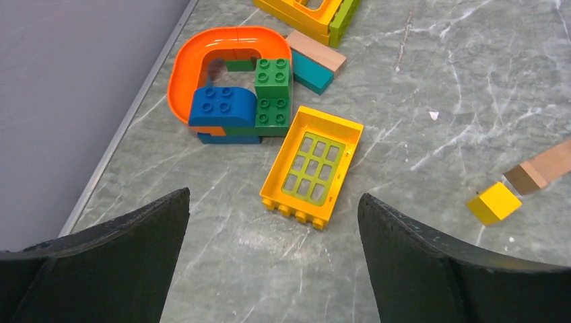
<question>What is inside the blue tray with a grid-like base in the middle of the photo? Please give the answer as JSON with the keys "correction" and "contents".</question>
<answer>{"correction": "The tray with a grid-like base in the middle is yellow, not blue.", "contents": "none"}</answer>
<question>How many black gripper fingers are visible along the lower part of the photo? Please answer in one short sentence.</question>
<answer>Two black gripper fingers are visible.</answer>
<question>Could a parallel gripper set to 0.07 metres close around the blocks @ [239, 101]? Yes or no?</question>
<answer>yes</answer>
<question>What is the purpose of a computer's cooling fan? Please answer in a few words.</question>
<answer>To prevent components from overheating</answer>
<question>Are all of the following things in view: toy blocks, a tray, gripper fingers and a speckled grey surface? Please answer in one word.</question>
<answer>Yes</answer>
